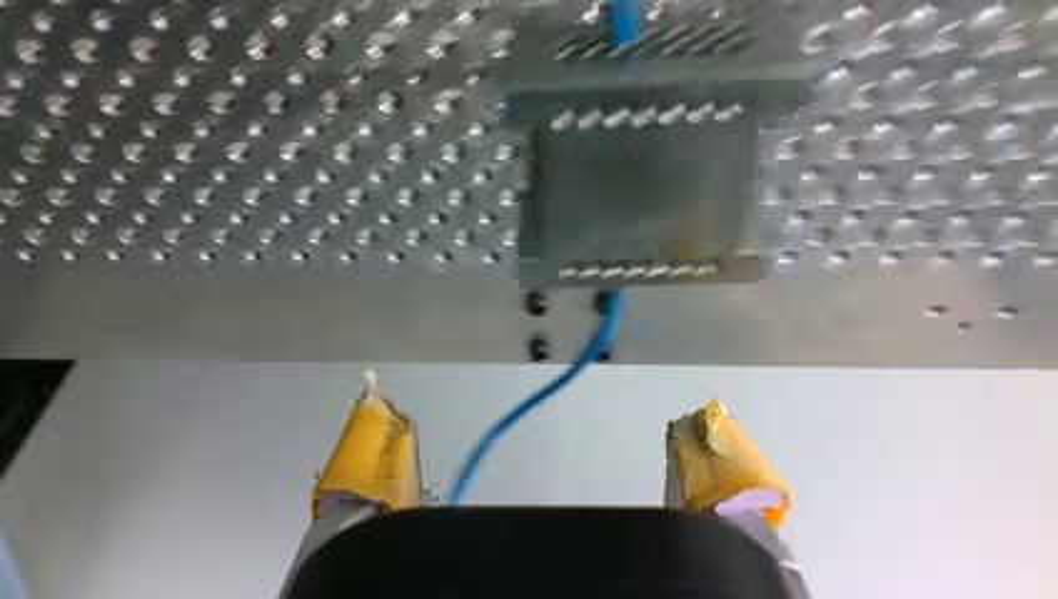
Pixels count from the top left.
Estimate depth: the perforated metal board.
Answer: 28.9 cm or so.
